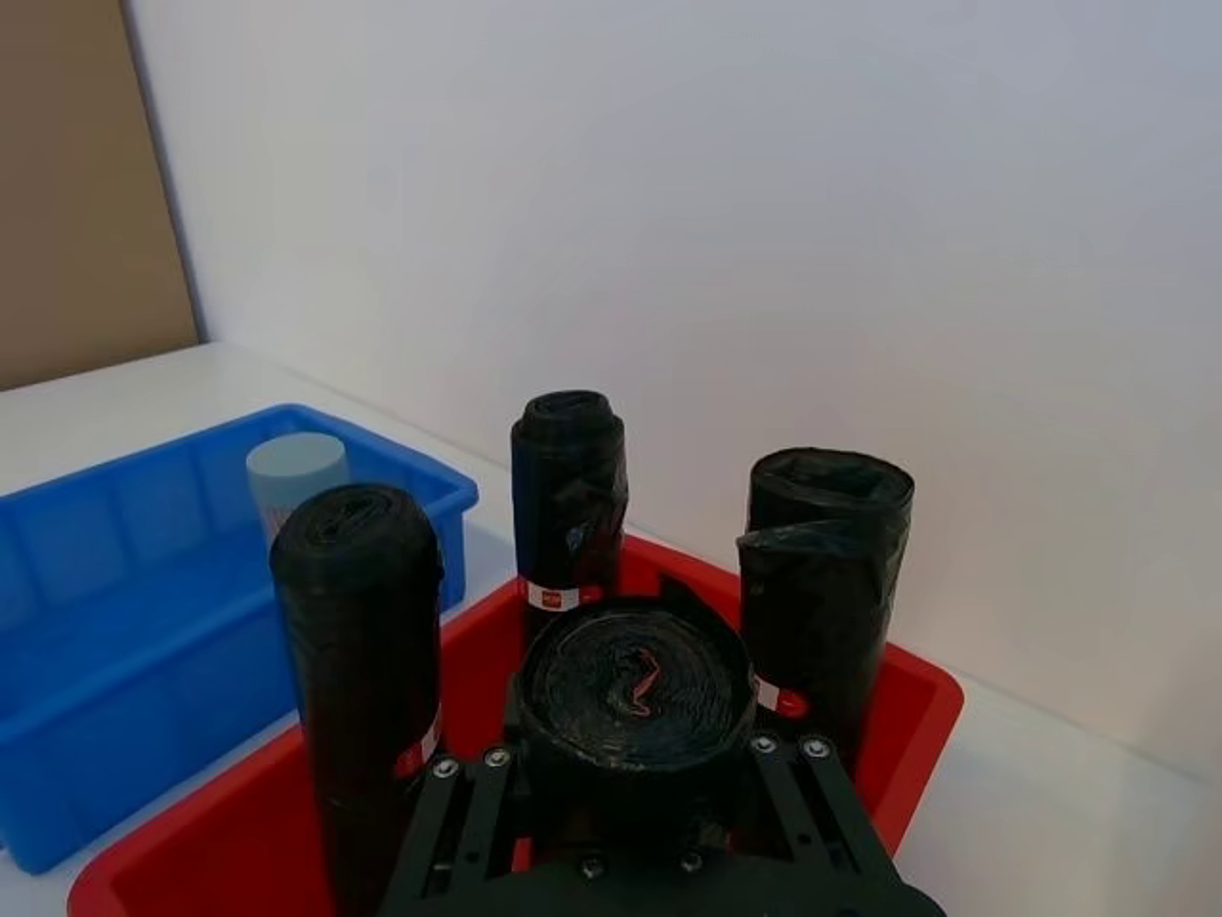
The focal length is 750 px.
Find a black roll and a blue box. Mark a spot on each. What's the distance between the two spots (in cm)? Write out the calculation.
Black roll: pixel (354, 554), depth ≈ 18.1 cm
Blue box: pixel (117, 702), depth ≈ 27.4 cm
Gap in the image plane ≈ 13.7 cm
Depth gap = 27.4 - 18.1 = 9.3 cm
Distance = √(gap in the image plane² + depth gap²) = √(13.7² + 9.3²) = 16.6 cm
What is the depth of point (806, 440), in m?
0.396
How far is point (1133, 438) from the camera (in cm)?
30.0
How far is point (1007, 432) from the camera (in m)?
0.330
